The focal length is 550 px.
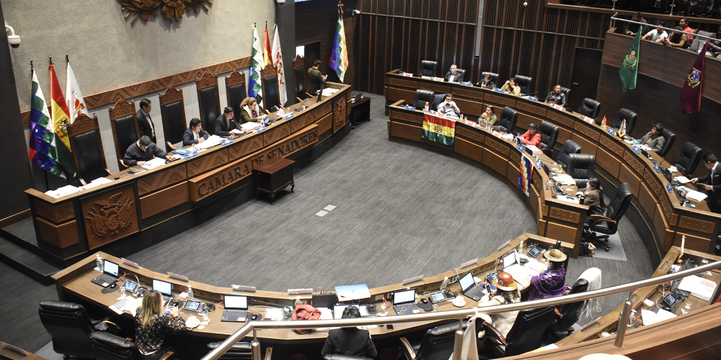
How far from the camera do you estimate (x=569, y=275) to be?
6.84 meters

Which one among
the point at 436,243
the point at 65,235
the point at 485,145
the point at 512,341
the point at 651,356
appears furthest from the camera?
the point at 485,145

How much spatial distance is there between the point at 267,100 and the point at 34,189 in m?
4.79

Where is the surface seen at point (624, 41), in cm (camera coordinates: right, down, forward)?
(483, -252, 1009)

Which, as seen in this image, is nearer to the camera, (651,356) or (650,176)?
(651,356)

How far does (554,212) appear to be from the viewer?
7219 millimetres

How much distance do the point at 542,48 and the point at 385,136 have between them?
13.3 feet

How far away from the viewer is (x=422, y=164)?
10.4 meters

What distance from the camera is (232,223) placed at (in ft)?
26.0

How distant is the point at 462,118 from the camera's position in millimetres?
10578

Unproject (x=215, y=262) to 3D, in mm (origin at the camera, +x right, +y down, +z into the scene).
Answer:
(-1806, 1027, 6887)

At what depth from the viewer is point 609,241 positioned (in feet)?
25.3

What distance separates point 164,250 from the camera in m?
7.15

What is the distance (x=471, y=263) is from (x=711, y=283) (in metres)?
2.30

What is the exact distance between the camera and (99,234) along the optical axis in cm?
661

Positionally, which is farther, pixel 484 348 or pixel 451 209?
pixel 451 209

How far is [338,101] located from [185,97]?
2977 mm

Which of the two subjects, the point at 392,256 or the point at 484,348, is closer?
the point at 484,348

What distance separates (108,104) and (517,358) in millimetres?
7227

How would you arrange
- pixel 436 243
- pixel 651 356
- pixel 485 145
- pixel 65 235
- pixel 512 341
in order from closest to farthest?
pixel 651 356 < pixel 512 341 < pixel 65 235 < pixel 436 243 < pixel 485 145

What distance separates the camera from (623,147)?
344 inches

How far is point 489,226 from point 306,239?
104 inches

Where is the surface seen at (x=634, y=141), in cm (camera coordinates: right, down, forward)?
(438, -62, 884)
